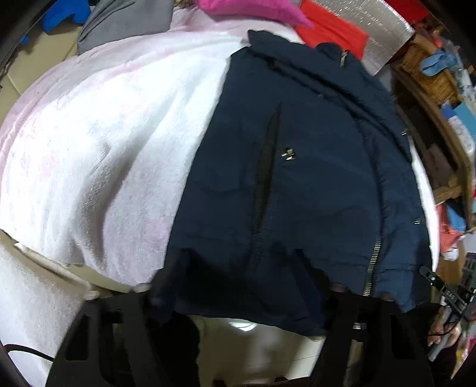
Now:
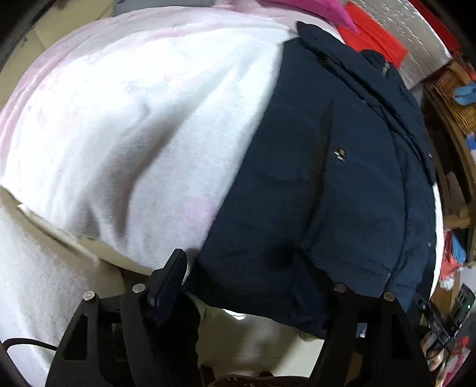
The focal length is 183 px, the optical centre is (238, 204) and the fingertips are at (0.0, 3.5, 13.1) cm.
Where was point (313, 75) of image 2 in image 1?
[259, 82]
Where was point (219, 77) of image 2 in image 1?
[166, 106]
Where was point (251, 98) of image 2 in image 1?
[197, 119]
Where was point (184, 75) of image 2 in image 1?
[137, 109]
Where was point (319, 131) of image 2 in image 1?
[264, 136]
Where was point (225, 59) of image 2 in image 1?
[173, 85]
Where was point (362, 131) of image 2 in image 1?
[315, 125]
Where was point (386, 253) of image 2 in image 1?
[360, 241]
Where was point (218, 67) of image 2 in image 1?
[165, 96]
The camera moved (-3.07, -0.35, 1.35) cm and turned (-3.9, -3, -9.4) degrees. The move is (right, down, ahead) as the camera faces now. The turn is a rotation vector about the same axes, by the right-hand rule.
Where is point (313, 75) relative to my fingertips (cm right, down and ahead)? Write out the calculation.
In image 1: (259, 82)
Lens distortion: too large to triangulate
Estimated depth ≈ 17.7 cm
Right of the camera ≈ 9.6 cm
Down from the camera ≈ -16.6 cm
Offset = (right, down, depth) − fingertips = (9.6, -16.6, 17.7) − (0.0, 3.5, 13.1) = (9.6, -20.1, 4.6) cm
Between the fingers? no
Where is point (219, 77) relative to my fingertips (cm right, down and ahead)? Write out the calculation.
In image 1: (166, 106)
Lens distortion: too large to triangulate
Estimated depth ≈ 14.8 cm
Right of the camera ≈ -1.8 cm
Down from the camera ≈ -12.5 cm
Offset = (right, down, depth) − fingertips = (-1.8, -12.5, 14.8) − (0.0, 3.5, 13.1) = (-1.8, -16.0, 1.7) cm
Between the fingers? no
